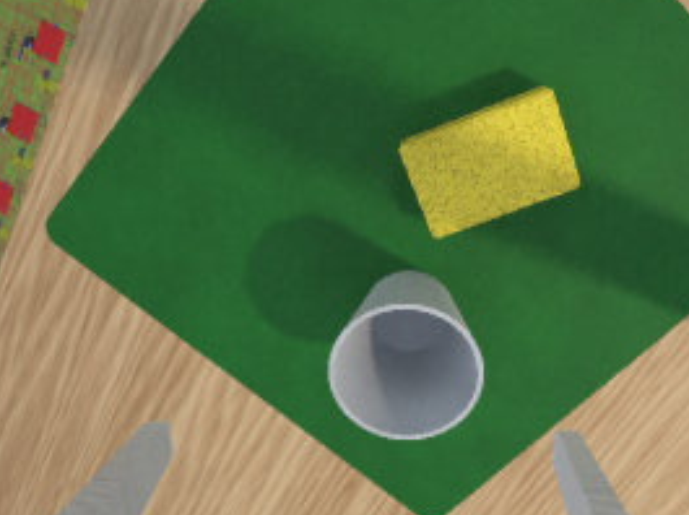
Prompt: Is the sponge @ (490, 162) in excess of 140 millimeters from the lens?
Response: Yes.

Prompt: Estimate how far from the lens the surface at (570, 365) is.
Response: 404 millimeters.

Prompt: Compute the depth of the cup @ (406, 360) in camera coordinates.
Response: 403 millimeters.

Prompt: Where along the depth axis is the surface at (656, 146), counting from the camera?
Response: 350 millimeters.

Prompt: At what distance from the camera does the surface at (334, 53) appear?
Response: 358 millimeters.

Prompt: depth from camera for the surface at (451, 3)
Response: 340 millimeters.

